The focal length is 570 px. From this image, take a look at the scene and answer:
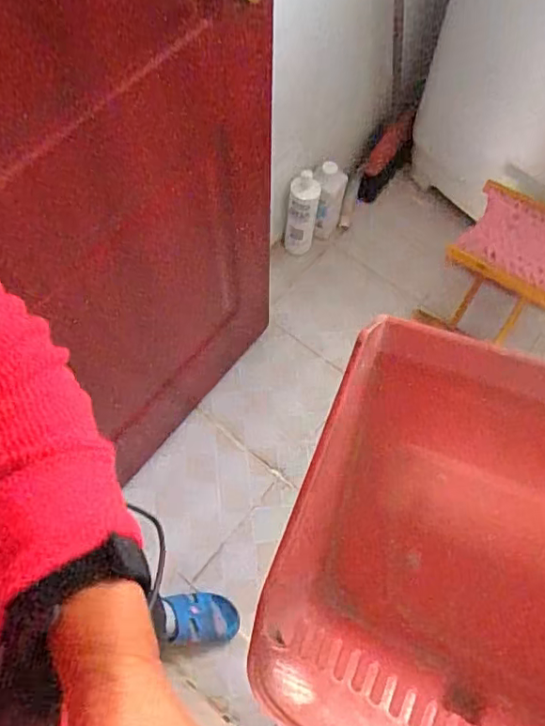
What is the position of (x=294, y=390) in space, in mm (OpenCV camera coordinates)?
(57, 67, 1374)

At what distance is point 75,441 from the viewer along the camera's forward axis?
0.302m

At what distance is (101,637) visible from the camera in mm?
242

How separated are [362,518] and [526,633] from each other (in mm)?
125

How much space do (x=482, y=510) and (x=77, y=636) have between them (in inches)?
9.76

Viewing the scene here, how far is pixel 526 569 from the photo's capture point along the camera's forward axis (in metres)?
0.348

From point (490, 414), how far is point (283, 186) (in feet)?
3.667

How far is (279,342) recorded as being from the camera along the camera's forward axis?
143.2 centimetres

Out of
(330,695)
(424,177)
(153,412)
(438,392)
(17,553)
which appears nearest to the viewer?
(17,553)

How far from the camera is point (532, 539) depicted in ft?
1.130

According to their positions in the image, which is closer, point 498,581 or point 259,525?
point 498,581

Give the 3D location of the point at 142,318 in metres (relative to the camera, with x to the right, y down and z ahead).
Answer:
(-0.262, -0.089, 1.167)

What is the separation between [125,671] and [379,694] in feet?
0.520

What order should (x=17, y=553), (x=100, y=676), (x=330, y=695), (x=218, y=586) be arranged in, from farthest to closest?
(x=218, y=586) → (x=330, y=695) → (x=17, y=553) → (x=100, y=676)

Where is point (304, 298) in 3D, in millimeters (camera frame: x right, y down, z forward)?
(100, -191, 1670)

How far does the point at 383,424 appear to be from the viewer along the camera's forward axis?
0.385 metres

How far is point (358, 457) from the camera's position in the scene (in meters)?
0.393

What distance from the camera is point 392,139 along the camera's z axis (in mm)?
1440

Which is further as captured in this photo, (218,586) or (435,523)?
(218,586)

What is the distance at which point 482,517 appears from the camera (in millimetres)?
359

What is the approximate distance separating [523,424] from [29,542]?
28.9cm

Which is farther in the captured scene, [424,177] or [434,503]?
[424,177]

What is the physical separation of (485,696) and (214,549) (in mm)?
937
